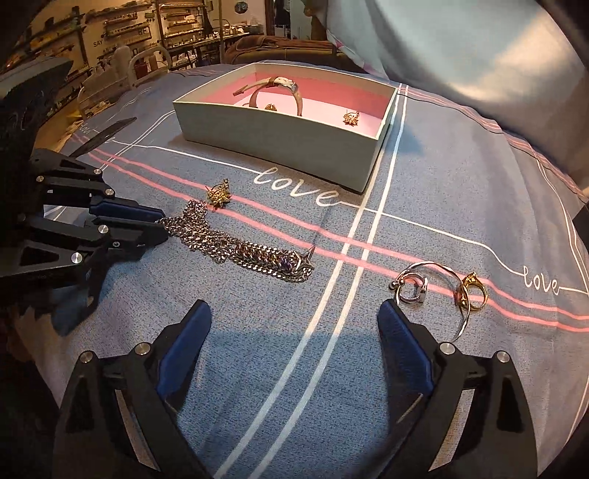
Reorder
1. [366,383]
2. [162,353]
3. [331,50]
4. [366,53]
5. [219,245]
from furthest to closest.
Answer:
[331,50] > [366,53] > [219,245] > [366,383] > [162,353]

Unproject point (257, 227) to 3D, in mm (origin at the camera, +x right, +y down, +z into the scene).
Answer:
(-24, -7, 149)

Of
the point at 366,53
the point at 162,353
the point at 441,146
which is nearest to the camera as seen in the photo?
the point at 162,353

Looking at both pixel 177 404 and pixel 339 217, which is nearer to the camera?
pixel 177 404

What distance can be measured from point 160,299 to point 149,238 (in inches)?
1.78

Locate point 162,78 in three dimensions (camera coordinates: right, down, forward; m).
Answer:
(-0.364, -0.444, 0.431)

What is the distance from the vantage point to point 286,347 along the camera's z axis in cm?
10.4

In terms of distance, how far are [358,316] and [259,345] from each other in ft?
0.179

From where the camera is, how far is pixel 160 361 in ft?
0.204

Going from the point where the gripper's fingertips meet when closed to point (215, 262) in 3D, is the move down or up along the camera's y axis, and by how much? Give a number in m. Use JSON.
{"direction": "up", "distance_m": 0.022}

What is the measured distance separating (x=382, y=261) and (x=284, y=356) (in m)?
0.082

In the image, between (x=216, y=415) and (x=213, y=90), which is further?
(x=213, y=90)

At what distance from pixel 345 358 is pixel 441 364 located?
51 mm

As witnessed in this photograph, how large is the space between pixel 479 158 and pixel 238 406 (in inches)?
13.20

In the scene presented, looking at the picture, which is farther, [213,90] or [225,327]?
[213,90]

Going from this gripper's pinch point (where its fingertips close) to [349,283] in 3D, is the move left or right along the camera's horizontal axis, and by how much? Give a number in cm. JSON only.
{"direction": "right", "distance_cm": 3.1}

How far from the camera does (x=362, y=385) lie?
0.292 feet

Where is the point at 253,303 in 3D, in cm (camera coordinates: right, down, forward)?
(-2.2, 3.6, 11.9)

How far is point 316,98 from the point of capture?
26.1 centimetres

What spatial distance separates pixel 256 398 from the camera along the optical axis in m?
0.085

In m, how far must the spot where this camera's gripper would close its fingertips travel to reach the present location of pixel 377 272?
0.053

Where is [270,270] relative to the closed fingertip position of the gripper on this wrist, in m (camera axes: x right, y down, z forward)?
(-0.015, -0.018, 0.003)

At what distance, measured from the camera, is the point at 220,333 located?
10.6 cm

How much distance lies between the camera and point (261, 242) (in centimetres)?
14.3

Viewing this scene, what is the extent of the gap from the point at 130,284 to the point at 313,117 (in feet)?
0.804

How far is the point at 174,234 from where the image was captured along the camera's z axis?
143mm

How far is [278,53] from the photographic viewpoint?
34.21 inches
